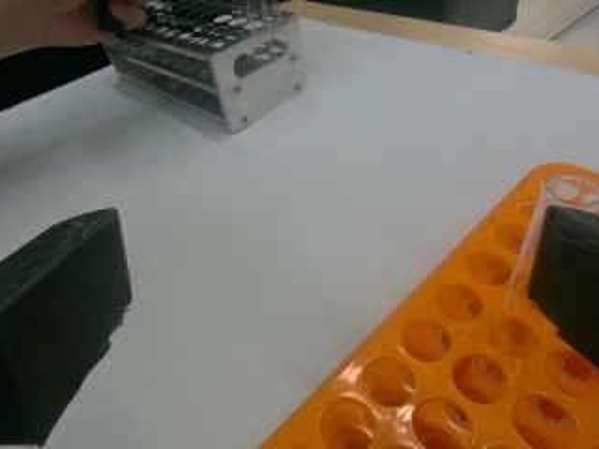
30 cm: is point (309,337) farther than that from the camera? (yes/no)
no
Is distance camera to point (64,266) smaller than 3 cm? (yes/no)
no
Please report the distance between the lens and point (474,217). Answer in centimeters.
26.0 cm
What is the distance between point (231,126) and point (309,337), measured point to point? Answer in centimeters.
22.5 cm
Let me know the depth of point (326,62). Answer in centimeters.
45.4 cm
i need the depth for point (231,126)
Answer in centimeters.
37.1 cm
